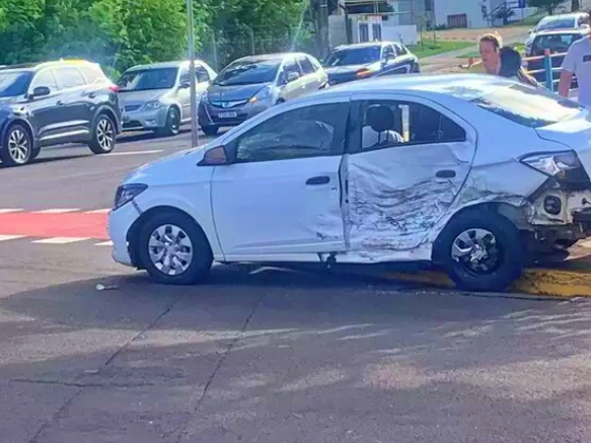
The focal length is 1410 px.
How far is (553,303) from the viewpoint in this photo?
10.0m

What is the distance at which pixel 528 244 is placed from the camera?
10165mm

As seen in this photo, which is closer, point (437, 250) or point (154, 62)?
point (437, 250)

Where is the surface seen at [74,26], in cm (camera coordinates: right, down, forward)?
(-577, -508, 3692)

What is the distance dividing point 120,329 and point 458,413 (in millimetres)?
3400

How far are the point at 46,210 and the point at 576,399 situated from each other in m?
11.4

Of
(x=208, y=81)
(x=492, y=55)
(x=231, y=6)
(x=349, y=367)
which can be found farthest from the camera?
(x=231, y=6)

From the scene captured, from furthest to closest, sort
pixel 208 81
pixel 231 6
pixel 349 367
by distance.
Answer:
pixel 231 6
pixel 208 81
pixel 349 367

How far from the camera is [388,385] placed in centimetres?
780

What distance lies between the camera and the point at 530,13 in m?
75.7

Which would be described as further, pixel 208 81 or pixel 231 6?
pixel 231 6

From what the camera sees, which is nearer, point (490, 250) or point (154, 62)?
point (490, 250)

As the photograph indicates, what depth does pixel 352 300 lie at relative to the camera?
10540 millimetres

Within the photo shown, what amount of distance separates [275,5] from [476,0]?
31863 millimetres

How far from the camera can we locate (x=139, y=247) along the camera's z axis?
458 inches

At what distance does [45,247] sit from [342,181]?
4553 millimetres

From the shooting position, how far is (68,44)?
36.9 m

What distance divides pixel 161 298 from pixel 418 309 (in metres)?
2.16

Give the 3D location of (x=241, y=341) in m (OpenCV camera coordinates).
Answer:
(-0.35, 0.78, 9.23)

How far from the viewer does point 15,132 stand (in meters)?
25.4

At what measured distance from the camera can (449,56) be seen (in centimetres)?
5764

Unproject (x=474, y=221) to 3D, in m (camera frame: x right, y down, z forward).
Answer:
(1.32, 0.00, 10.31)

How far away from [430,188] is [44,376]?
132 inches
